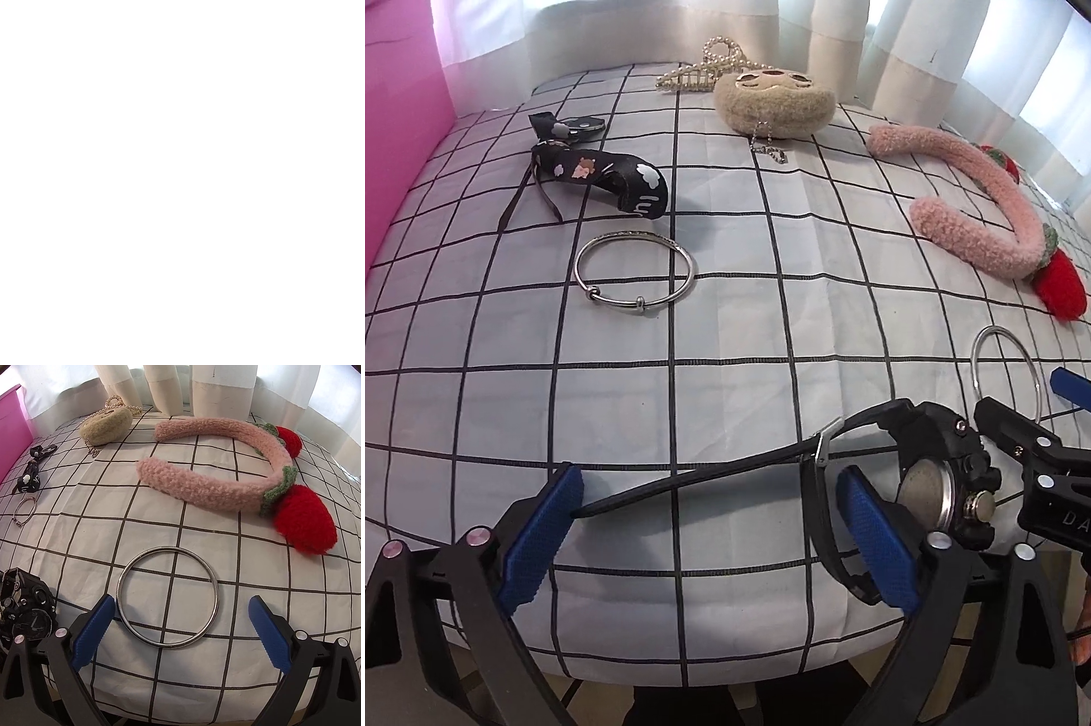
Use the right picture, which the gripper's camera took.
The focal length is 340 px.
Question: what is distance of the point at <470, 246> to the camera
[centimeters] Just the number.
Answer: 13.8

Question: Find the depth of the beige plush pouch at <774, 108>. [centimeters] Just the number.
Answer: 15.6

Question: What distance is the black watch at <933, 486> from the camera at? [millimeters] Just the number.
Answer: 93

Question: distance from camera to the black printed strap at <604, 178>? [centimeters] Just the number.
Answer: 13.2

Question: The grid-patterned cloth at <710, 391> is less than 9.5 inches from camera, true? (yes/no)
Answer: yes

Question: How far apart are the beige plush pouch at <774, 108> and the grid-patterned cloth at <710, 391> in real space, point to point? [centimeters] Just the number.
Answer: 16.3

